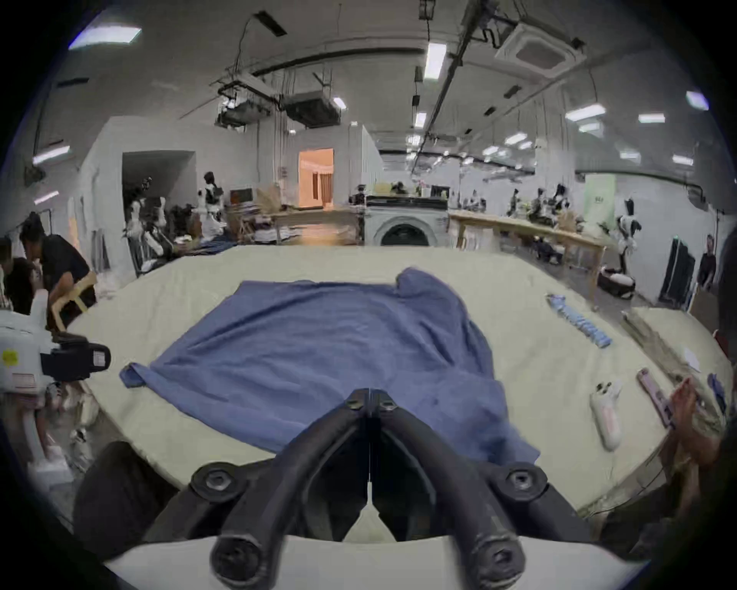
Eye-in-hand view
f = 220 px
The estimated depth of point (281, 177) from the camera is 5.50m.
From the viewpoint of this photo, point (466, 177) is 6.49m away.
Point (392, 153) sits 6.77m from the camera.
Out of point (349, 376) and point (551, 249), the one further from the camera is point (551, 249).
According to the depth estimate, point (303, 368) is 0.31m from the camera.
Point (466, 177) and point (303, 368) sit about 8.30m from each other.
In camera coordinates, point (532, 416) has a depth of 0.21m.
